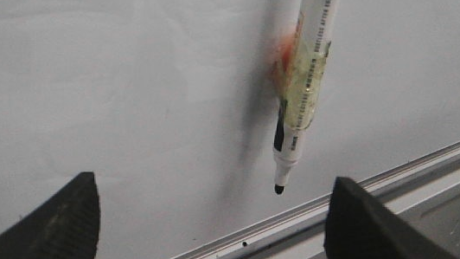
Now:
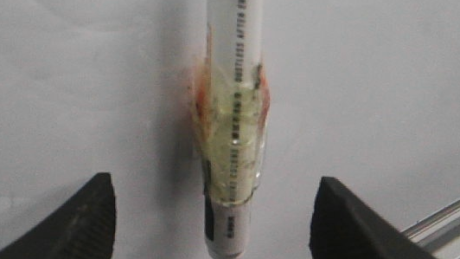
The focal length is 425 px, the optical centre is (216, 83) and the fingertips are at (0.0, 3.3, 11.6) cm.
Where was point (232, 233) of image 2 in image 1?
[294, 147]
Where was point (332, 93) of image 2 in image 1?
[363, 57]
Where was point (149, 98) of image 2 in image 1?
[250, 55]
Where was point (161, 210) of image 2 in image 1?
[243, 130]
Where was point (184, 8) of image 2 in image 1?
out of view
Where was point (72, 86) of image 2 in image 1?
[210, 45]
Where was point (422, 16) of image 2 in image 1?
out of view
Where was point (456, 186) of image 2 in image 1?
[443, 137]
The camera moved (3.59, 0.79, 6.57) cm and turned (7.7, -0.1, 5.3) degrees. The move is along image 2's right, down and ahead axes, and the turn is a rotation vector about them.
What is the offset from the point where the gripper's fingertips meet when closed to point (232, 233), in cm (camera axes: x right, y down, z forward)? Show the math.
Same point in image 1: (294, 147)
Lens distortion: small
Without the rotation = (294, 147) rotated by (-7.7, 0.1, -5.3) degrees = (305, 199)
Shift in x = 305 - 232 = 73 px
Pixels from centre = 305 - 216 = 89 px
Depth = (focal length * move right - pixels from centre * move ahead) / shift = (425 * 3.59 - 89 * 6.57) / 73 = (1525.75 - 584.73) / 73 = 941.02 / 73 = 12.9 cm
Right of the camera = (x - centre x) * depth / focal length = (232 - 216) * 12.9 / 425 = 0.5 cm
Down from the camera = (y - centre y) * depth / focal length = (233 - 83) * 12.9 / 425 = 4.6 cm
Offset = (right, down, depth) - fingertips = (0.5, 4.6, 12.9) - (0.0, 3.3, 11.6) = (0.5, 1.3, 1.3) cm
If I closed now, would that point be between the fingertips? maybe
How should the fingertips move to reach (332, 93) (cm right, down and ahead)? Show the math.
Same point in image 1: (363, 57)
Lens distortion: small
Without the rotation = (363, 57) rotated by (-7.7, 0.1, -5.3) degrees = (363, 101)
Shift in x = 363 - 332 = 31 px
Pixels from centre = 363 - 216 = 147 px
Depth = (focal length * move right - pixels from centre * move ahead) / shift = (425 * 3.59 - 147 * 6.57) / 31 = (1525.75 - 965.79) / 31 = 559.96 / 31 = 18.1 cm
Right of the camera = (x - centre x) * depth / focal length = (332 - 216) * 18.1 / 425 = 4.9 cm
Down from the camera = (y - centre y) * depth / focal length = (93 - 83) * 18.1 / 425 = 0.4 cm
Offset = (right, down, depth) - fingertips = (4.9, 0.4, 18.1) - (0.0, 3.3, 11.6) = (4.9, -2.9, 6.5) cm
If I closed now, would that point be between the fingertips? no
